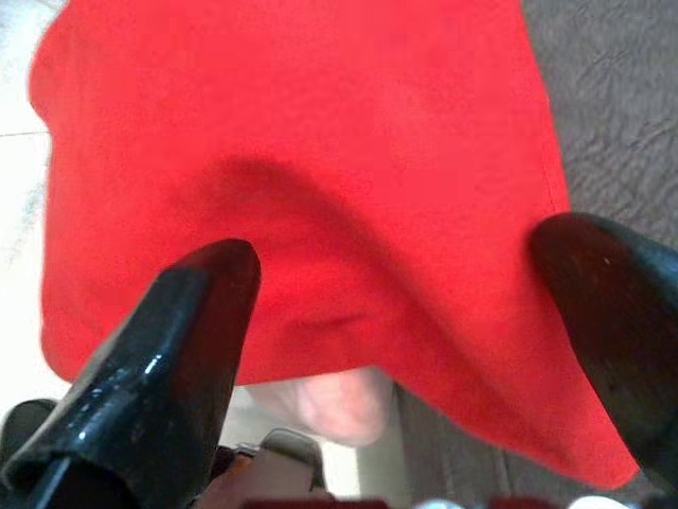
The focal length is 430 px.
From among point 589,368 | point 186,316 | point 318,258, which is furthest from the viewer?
point 318,258

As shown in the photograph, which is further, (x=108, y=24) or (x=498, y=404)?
(x=108, y=24)

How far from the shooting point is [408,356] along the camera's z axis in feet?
0.374

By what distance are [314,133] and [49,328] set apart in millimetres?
148

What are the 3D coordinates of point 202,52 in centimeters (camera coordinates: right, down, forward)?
(-3.2, -4.7, 10.1)

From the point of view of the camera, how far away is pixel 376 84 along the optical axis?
9.4 centimetres

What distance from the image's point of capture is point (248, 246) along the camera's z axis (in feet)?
0.298

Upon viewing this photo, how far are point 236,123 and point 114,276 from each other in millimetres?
67

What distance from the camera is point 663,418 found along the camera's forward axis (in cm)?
6.6

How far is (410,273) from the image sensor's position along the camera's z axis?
94 mm

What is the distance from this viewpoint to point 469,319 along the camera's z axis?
0.310 ft

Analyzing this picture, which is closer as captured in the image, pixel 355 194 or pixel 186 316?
pixel 186 316

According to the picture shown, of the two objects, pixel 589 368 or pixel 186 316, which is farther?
pixel 589 368

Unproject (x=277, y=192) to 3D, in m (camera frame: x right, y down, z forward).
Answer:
(-0.014, -0.014, 0.100)

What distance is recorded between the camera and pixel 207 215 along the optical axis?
0.359 feet

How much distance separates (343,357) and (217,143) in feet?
0.225

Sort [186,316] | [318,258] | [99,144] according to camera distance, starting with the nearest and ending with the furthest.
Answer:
[186,316] < [318,258] < [99,144]

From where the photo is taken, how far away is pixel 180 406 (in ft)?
0.198

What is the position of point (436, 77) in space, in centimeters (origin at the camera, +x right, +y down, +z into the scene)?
(2.3, -4.1, 10.0)

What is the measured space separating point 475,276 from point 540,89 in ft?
0.190

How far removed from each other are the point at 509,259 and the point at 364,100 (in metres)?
0.048

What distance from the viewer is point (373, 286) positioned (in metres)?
0.108

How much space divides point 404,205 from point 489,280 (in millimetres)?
26
